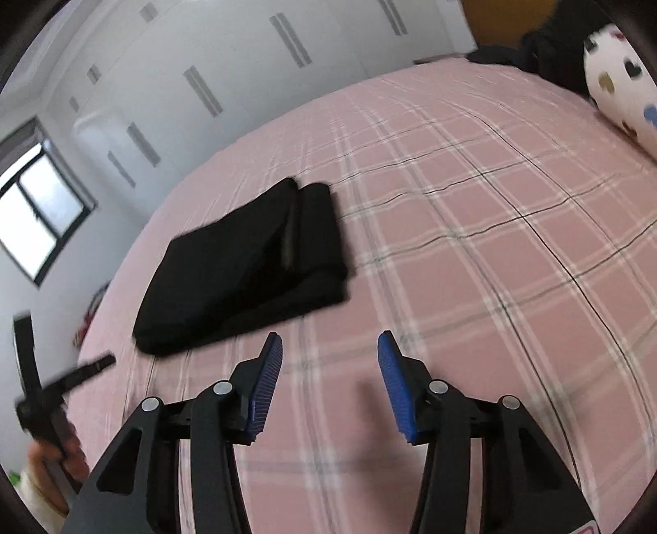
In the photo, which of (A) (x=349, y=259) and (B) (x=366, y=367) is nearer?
(B) (x=366, y=367)

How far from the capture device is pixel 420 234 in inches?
8.75

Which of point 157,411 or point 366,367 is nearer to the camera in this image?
point 157,411

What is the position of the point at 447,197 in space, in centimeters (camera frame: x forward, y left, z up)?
(23.5, -12.5, 7.9)

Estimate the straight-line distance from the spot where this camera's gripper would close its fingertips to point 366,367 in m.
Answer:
0.06

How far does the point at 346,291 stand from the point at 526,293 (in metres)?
0.15

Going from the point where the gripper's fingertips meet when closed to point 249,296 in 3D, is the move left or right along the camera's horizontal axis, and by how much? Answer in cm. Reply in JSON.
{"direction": "left", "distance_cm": 7.2}

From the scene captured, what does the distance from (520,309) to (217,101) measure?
2.01 m

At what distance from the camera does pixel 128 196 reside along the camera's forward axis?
75.52 inches

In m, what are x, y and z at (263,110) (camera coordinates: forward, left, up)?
(1.486, 0.446, 1.150)

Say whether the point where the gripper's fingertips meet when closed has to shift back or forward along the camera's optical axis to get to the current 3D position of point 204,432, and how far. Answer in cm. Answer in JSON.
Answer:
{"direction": "back", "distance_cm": 7.1}

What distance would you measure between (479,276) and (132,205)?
9.511 ft

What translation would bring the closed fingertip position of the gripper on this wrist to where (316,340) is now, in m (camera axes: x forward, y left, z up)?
(0.073, 0.010, -0.018)

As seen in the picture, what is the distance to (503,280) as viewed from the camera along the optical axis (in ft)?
0.52

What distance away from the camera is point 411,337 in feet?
0.55

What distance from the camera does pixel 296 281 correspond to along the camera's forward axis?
0.22 meters

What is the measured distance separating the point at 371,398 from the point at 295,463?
0.07 meters

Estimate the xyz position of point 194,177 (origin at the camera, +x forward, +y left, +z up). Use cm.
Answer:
(98.9, 60.8, 44.2)

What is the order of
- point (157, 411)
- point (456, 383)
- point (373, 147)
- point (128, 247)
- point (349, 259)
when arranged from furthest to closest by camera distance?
point (128, 247)
point (373, 147)
point (349, 259)
point (456, 383)
point (157, 411)

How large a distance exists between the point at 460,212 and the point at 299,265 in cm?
16.1

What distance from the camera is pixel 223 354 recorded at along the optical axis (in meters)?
0.24

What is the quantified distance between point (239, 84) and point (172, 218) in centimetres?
129.9

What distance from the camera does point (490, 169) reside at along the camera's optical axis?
232mm

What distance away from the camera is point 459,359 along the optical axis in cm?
14.3

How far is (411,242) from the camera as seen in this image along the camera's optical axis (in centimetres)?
22.0

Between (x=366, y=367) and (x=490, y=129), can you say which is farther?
(x=490, y=129)

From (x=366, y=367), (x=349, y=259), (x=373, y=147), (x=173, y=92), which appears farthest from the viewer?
(x=173, y=92)
